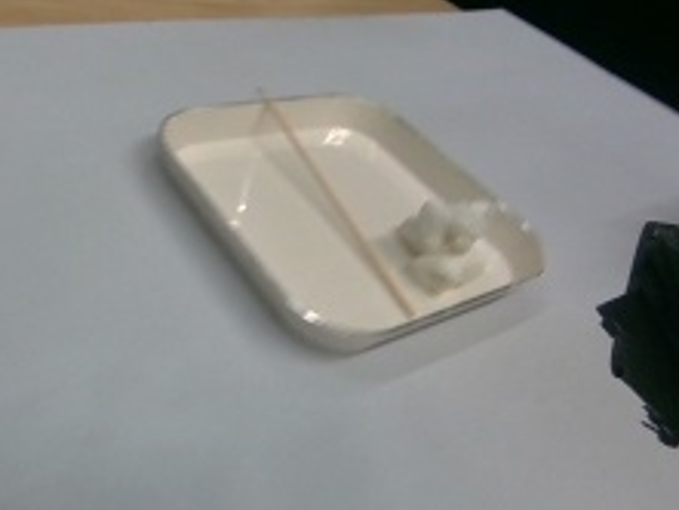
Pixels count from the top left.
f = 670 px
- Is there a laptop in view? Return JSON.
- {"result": false}
